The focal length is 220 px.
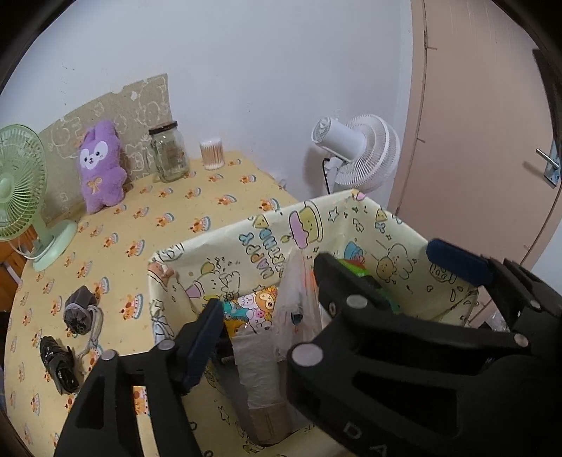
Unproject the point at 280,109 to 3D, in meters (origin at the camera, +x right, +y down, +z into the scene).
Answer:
(-0.008, -0.441, 0.601)

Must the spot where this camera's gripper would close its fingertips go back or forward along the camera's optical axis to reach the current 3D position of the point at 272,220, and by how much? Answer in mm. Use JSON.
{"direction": "forward", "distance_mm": 41}

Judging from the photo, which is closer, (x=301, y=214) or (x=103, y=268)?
(x=301, y=214)

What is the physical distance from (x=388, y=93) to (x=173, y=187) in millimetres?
980

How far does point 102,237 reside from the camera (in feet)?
1.034

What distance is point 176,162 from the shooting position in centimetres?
44.1

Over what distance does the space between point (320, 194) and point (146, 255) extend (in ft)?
2.584

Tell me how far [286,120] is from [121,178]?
1.747ft

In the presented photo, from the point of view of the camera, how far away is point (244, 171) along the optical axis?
18.61 inches

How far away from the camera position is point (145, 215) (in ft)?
1.177

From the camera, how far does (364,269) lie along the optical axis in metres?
0.200

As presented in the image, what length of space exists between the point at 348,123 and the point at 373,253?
67.1 centimetres

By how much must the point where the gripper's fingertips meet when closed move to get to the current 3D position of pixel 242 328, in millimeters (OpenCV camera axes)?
(-33, 33, 37)

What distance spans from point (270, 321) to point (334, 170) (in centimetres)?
61.0

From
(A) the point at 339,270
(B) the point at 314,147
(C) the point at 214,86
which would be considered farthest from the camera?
(B) the point at 314,147

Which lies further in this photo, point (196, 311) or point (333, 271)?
point (196, 311)

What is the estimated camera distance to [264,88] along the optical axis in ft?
1.739

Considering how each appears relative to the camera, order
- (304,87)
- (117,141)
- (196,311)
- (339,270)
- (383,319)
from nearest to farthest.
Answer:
(383,319) < (339,270) < (196,311) < (117,141) < (304,87)

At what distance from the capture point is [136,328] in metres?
0.193

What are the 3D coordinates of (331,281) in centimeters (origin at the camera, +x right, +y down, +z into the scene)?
(2.1, 1.6, 9.3)

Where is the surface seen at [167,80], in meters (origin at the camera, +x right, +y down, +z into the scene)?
(-0.304, -0.436, 0.381)

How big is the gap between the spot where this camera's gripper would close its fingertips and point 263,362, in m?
0.048

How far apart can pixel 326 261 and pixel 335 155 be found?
0.619 m

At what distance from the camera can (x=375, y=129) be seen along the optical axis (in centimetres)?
56.7

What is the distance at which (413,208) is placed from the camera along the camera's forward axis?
1046 mm

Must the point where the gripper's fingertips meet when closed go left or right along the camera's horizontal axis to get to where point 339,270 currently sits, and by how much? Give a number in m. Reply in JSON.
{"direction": "right", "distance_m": 0.025}
